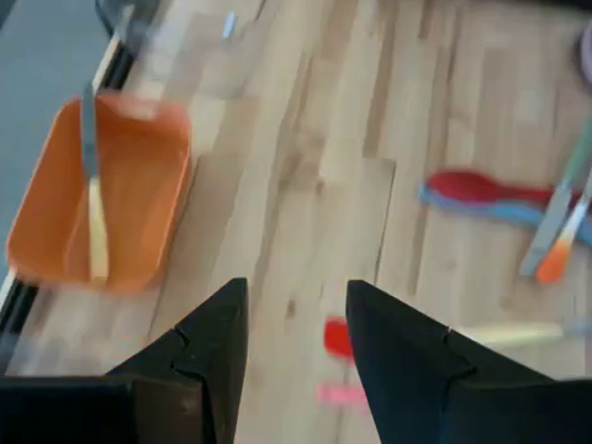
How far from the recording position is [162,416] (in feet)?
0.14

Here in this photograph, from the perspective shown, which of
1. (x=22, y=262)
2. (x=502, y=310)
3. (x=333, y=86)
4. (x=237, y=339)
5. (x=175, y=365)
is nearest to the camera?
(x=175, y=365)

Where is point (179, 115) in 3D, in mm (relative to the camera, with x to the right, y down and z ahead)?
(-121, -110, 404)

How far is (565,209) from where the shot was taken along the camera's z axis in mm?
462

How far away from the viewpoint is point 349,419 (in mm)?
401

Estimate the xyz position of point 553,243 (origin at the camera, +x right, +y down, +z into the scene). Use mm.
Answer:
(276, 23, 452)

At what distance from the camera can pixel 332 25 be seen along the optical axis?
546 mm

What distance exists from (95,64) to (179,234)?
4.584 ft

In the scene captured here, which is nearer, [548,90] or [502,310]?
[502,310]

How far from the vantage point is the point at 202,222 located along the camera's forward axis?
1.492ft

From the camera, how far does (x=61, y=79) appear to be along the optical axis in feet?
4.87

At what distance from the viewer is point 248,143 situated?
0.49 meters

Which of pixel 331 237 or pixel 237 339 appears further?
pixel 331 237

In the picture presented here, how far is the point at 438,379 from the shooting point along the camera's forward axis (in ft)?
0.21

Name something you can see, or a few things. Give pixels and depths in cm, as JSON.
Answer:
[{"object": "yellow-handled knife", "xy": [93, 185], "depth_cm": 41.0}]

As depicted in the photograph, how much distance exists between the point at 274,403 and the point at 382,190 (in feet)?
0.87

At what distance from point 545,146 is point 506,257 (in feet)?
0.51

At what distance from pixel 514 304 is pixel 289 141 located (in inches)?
12.20
